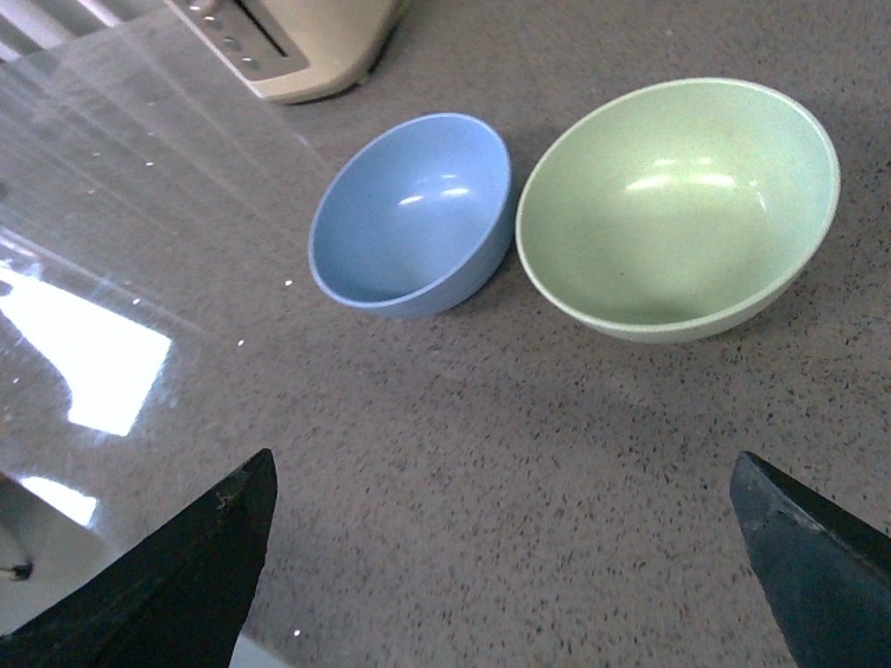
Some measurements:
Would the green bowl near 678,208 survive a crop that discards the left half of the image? yes
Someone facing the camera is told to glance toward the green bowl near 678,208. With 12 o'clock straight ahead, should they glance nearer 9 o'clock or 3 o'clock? 9 o'clock
